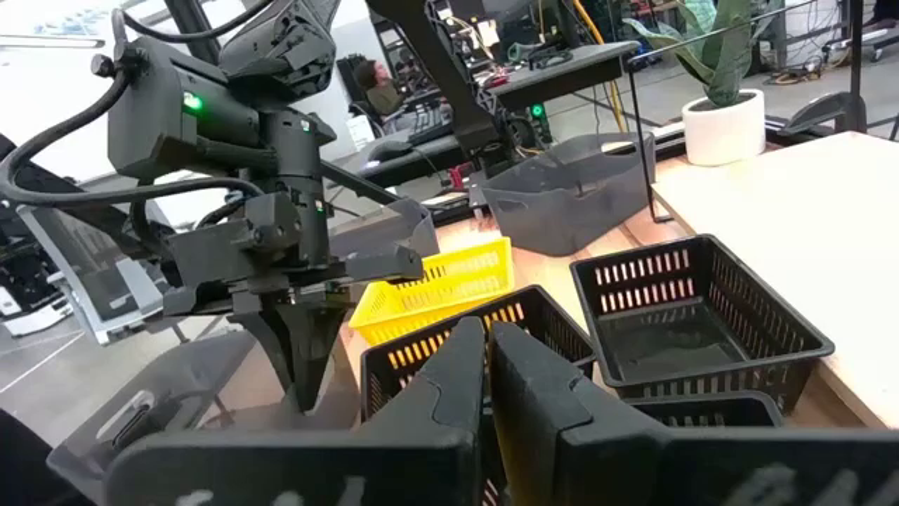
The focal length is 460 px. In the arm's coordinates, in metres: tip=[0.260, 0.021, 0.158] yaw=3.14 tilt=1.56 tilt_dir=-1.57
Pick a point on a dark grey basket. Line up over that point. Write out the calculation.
Dark grey basket: pixel (566, 196)
Where the gripper would land: below the picture
Offset right in the picture ≈ 0.096 m
Offset up in the picture ≈ 0.400 m
Picture right, in the arm's axes = (cos(yaw), sin(yaw)) = (cos(3.14), sin(3.14)) = (-1.000, 0.002)
Picture up, in the arm's axes = (-sin(yaw), cos(yaw)) = (-0.002, -1.000)
Move = offset right × picture right + offset up × picture up = 0.096 × (-1.000, 0.002) + 0.400 × (-0.002, -1.000) = (-0.097, -0.400) m
Target = tip + move = (0.260, 0.021) + (-0.097, -0.400) = (0.163, -0.379) m
Length of the move = √((-0.097)² + (-0.400)²) = 0.412 m
Lined up before moving (within 0.02 m)? 0.412 ≥ 0.02, so no
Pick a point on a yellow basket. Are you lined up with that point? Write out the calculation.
Yellow basket: pixel (469, 274)
Where the gripper would land: below the picture
Offset right in the picture ≈ -0.031 m
Offset up in the picture ≈ 0.356 m
Picture right, in the arm's axes = (cos(yaw), sin(yaw)) = (cos(3.14), sin(3.14)) = (-1.000, 0.002)
Picture up, in the arm's axes = (-sin(yaw), cos(yaw)) = (-0.002, -1.000)
Move = offset right × picture right + offset up × picture up = -0.031 × (-1.000, 0.002) + 0.356 × (-0.002, -1.000) = (0.030, -0.356) m
Target = tip + move = (0.260, 0.021) + (0.030, -0.356) = (0.290, -0.335) m
Length of the move = √(0.030² + (-0.356)²) = 0.357 m
Lined up (within 0.02 m)? 0.357 ≥ 0.02, so no
